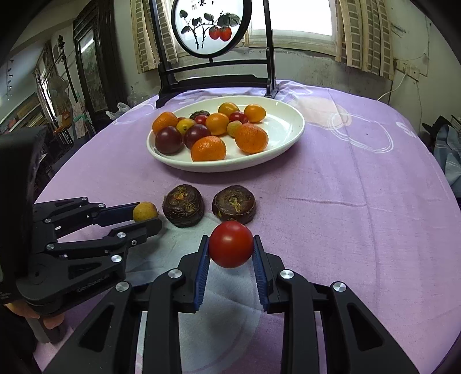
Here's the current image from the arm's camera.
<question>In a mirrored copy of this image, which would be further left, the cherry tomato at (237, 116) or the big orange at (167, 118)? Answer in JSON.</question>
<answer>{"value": "the cherry tomato"}</answer>
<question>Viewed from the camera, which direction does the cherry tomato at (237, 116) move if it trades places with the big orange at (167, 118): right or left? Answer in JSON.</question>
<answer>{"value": "left"}</answer>
